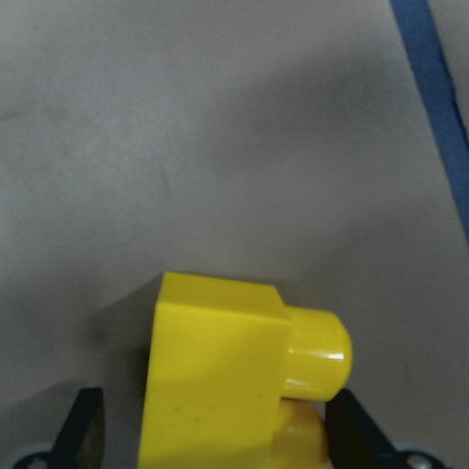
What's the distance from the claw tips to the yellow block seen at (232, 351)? 4 centimeters.
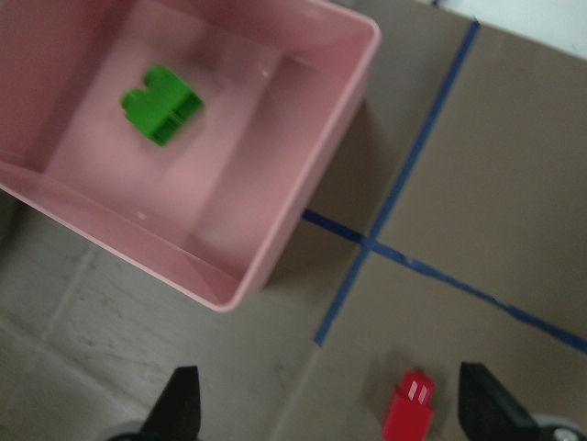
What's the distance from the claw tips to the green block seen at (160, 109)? 32 centimeters.
